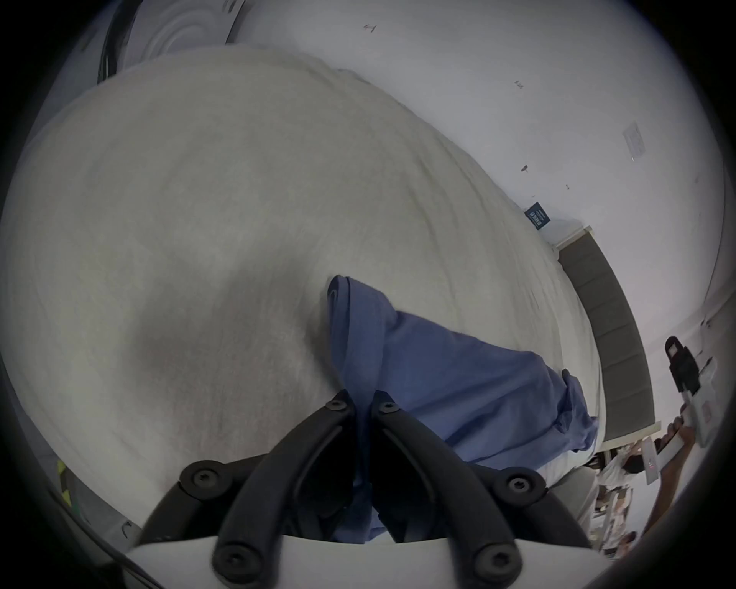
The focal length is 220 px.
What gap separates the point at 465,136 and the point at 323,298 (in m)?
1.08

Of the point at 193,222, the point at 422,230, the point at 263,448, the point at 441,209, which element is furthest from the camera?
the point at 441,209

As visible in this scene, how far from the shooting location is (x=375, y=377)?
0.367 ft

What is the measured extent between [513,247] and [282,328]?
0.52m

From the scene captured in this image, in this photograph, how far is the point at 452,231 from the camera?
0.873ft

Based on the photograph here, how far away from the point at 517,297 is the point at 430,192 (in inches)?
8.83

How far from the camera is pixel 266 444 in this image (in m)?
0.09

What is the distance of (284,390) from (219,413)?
0.04 meters

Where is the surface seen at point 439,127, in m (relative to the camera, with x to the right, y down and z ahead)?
(0.326, -0.765, 0.767)

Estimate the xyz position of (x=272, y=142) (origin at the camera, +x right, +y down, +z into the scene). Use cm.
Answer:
(-9.7, -15.4, 17.1)

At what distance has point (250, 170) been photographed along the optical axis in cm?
14.5

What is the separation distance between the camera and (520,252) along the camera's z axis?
45.3 centimetres

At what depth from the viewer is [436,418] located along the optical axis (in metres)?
0.14

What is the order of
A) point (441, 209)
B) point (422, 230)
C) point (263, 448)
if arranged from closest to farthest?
point (263, 448), point (422, 230), point (441, 209)

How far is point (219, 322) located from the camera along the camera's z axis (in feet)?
0.32

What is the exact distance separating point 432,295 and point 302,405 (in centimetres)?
14.1

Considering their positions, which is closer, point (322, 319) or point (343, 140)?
point (322, 319)

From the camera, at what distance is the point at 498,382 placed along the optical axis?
0.18 m

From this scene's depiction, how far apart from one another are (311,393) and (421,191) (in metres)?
0.27

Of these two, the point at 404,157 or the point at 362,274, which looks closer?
the point at 362,274

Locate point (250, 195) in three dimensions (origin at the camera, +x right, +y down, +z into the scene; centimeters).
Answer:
(-8.8, -7.5, 13.7)

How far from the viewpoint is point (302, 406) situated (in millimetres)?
105

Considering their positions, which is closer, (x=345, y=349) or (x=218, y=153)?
(x=345, y=349)
